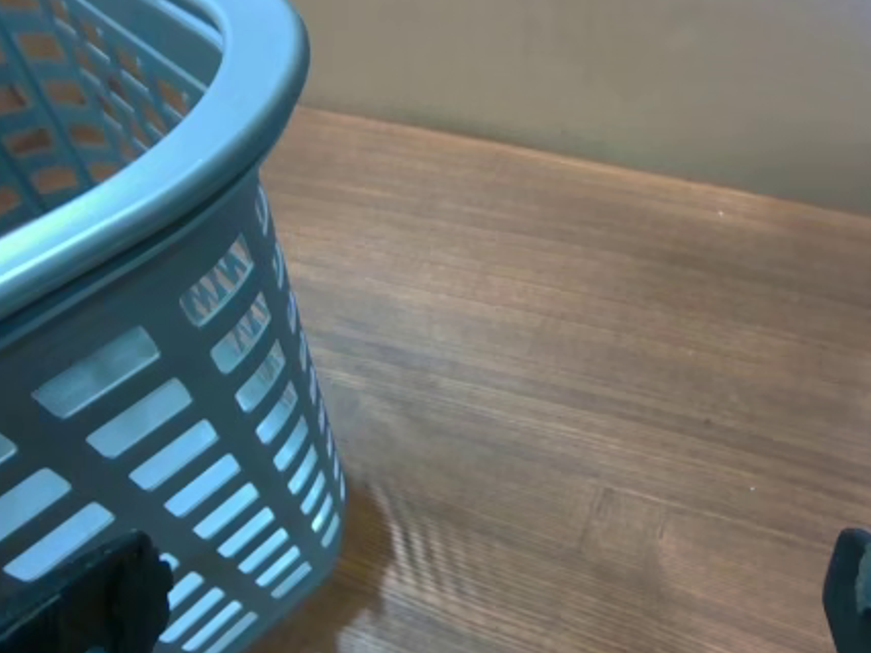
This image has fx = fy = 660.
gripper to the basket at (84, 403): go left or go right? Answer: Left for the basket at (84, 403).
Depth to the basket at (84, 403), please. No need to be exact. Answer: It's 16 cm away.
